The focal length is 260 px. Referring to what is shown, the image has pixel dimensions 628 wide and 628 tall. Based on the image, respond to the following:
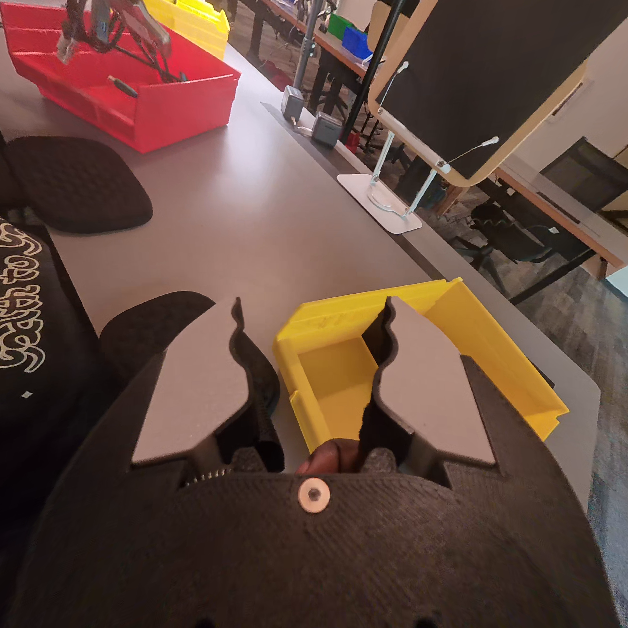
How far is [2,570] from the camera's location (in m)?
0.21

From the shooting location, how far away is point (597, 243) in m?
1.25

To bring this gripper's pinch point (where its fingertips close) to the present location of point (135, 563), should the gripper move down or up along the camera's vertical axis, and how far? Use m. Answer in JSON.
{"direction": "down", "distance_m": 0.047}

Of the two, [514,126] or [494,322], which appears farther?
[514,126]

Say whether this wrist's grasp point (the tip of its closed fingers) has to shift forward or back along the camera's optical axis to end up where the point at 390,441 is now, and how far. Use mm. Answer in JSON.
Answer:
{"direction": "back", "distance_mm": 74}

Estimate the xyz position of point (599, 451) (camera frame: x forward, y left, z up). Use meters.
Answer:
(1.565, -1.695, -0.815)

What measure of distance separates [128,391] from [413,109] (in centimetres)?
69.5

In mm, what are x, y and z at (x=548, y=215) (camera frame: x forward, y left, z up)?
(1334, -1185, 501)

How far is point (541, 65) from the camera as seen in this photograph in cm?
42.2

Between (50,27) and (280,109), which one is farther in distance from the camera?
(280,109)

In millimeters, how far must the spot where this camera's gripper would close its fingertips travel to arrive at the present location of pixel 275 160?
587

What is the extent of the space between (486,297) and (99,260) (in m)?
0.73

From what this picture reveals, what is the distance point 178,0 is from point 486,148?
1052mm

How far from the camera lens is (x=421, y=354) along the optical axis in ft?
0.29

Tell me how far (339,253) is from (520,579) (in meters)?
0.49

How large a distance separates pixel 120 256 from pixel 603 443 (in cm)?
254.5

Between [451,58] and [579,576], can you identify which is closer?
[579,576]

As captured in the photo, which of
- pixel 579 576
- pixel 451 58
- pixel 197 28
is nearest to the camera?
pixel 579 576

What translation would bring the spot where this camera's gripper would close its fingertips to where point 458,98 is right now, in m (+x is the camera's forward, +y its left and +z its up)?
(0.350, -0.271, 0.396)

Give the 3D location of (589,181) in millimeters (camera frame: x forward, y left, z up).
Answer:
(1748, -1826, 882)

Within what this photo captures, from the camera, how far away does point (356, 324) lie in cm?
34.7

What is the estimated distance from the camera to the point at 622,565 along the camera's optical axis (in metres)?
1.19

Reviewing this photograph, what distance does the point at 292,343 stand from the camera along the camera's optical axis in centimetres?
30.6

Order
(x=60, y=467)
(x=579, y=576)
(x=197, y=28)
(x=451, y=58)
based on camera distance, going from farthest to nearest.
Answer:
(x=197, y=28) → (x=451, y=58) → (x=60, y=467) → (x=579, y=576)

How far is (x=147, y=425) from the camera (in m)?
0.07

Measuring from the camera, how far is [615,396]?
1.99 meters
